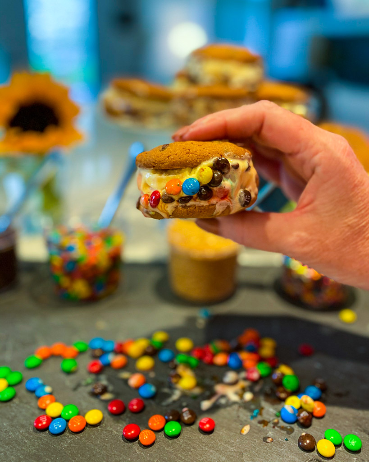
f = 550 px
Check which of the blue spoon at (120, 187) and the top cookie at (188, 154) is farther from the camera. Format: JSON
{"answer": "blue spoon"}
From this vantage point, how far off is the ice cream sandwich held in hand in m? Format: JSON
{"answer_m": 0.315}
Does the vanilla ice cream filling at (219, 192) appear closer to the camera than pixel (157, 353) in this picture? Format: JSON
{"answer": true}
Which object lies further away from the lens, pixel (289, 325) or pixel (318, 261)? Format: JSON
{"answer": "pixel (289, 325)"}
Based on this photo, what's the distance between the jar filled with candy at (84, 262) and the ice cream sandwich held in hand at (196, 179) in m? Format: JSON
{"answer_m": 0.199}
